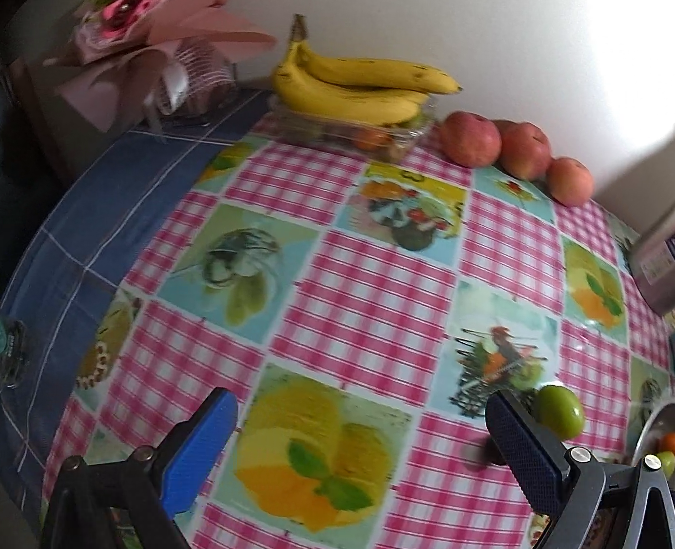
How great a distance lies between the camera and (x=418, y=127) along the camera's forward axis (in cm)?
28.8

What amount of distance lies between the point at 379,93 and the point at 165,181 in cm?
27.8

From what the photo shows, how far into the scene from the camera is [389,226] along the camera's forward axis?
10.99 inches

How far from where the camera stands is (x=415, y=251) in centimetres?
26.7

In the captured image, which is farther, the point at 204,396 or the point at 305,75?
the point at 305,75

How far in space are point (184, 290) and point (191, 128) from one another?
0.287 metres

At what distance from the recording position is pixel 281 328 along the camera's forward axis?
0.747ft

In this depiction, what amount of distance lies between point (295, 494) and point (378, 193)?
0.923 feet

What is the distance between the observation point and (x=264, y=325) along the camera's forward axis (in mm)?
228

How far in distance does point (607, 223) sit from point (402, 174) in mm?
344

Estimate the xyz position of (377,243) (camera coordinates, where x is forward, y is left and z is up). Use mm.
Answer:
(270, -36, 29)

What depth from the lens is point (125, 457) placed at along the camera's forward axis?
0.536 feet

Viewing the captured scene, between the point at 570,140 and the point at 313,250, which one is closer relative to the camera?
the point at 313,250

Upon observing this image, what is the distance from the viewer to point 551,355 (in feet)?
0.716

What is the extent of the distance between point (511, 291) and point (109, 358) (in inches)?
14.97

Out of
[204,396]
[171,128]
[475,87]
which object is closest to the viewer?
[204,396]

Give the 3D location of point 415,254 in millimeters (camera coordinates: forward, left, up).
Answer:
(266, -70, 19)

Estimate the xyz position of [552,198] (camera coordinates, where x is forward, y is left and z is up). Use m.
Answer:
(0.333, -0.298, 0.115)

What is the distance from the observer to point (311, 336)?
22.5 cm

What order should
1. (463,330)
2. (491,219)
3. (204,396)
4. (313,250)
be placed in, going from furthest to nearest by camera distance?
(491,219) > (313,250) > (463,330) > (204,396)

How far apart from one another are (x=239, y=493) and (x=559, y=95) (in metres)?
0.558

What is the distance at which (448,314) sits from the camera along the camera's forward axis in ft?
0.779

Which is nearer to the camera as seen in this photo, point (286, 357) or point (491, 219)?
point (286, 357)
